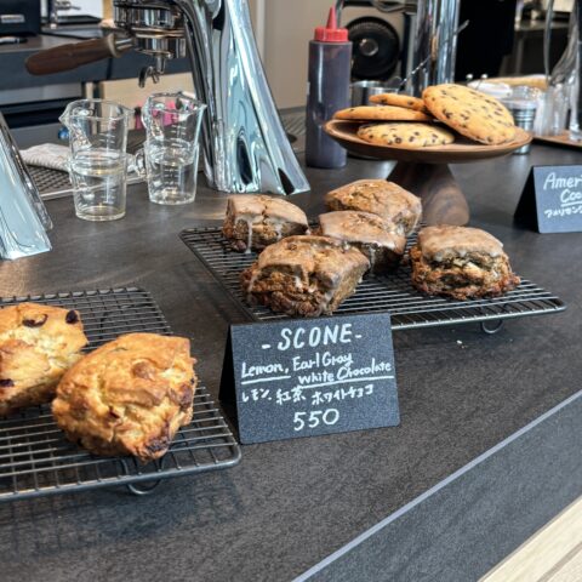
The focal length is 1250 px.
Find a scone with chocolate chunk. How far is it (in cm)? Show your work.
Location: (129, 395)
Opposite edges: (63, 429), (194, 361)
Span in pixels = sqrt((194 - 63)^2 + (429 - 361)^2) = 148 px
Real span: about 8.5 cm
Distance from the camera = focal length * real span / span in pixels = 1250 * 8.5 / 148 = 71.8 cm
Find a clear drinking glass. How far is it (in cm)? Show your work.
Location: (97, 157)
Opposite edges: (95, 100), (101, 220)
Span in pixels = sqrt((101 - 95)^2 + (220 - 100)^2) = 120 px
Real span: about 10.6 cm
Distance from the camera = focal length * real span / span in pixels = 1250 * 10.6 / 120 = 110.4 cm
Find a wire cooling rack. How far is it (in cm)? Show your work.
Location: (380, 294)
Opposite edges: (180, 235), (561, 308)
Span in pixels = sqrt((561 - 180)^2 + (308 - 235)^2) = 388 px
Real span: about 28.5 cm
Distance from the camera = focal length * real span / span in pixels = 1250 * 28.5 / 388 = 91.8 cm
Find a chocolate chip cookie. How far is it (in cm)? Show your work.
Location: (405, 135)
Opposite edges: (358, 132), (454, 137)
Span in pixels = sqrt((454 - 358)^2 + (137 - 132)^2) = 96 px
Real span: about 8.2 cm
Distance from the camera = focal length * real span / span in pixels = 1250 * 8.2 / 96 = 106.8 cm
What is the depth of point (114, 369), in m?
0.728
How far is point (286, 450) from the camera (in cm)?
77.3
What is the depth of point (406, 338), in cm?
90.7
